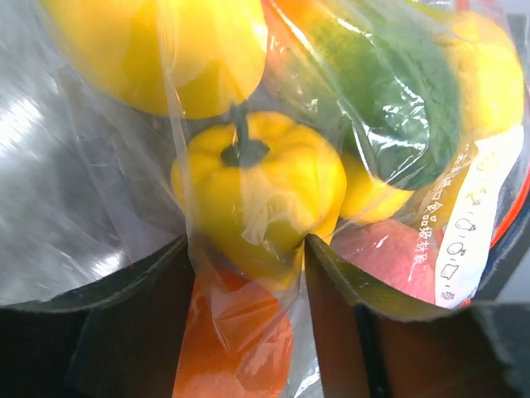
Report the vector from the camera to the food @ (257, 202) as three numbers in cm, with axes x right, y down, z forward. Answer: (-0.3, 0.1, 12.7)
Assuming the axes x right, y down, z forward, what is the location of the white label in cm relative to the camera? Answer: (10.7, 2.5, 17.1)
